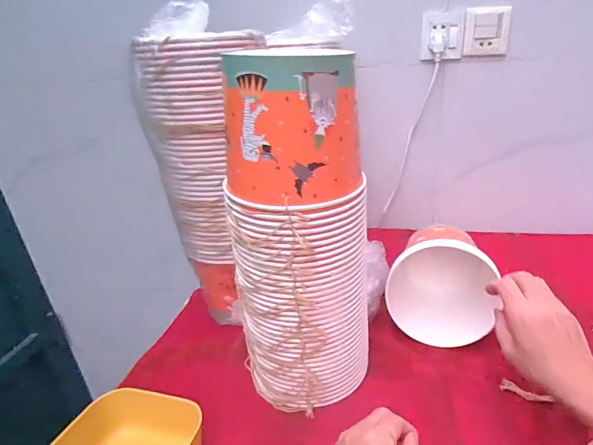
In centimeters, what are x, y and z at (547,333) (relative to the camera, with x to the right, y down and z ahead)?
(24.5, 10.8, 33.6)

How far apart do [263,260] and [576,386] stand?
0.318 m

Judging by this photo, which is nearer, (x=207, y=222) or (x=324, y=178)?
(x=324, y=178)

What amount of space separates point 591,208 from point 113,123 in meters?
1.147

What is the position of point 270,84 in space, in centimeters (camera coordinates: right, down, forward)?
(-2.2, -12.0, 32.2)

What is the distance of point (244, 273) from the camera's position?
42.2 centimetres

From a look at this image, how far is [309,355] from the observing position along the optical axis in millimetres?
432

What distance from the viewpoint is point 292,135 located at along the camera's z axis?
334 millimetres

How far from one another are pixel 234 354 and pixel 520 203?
0.728 meters

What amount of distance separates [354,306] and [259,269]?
5.41 inches

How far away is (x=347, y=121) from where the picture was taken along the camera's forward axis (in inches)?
13.89

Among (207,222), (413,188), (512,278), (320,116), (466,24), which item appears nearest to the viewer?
(320,116)

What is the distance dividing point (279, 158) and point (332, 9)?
0.419 m

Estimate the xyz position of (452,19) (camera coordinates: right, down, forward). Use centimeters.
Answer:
(31.6, -41.2, 71.8)

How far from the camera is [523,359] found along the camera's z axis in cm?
34.5

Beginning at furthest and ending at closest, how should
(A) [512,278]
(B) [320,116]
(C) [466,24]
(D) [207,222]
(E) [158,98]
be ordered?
(C) [466,24] → (D) [207,222] → (E) [158,98] → (A) [512,278] → (B) [320,116]

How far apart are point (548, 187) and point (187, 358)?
2.727 ft

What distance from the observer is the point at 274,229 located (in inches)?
14.35

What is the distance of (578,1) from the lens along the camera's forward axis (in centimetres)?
76.3

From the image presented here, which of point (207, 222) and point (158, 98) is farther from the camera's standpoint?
point (207, 222)

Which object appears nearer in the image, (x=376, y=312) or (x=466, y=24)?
(x=376, y=312)

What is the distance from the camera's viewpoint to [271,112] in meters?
0.330

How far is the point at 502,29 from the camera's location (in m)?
0.704
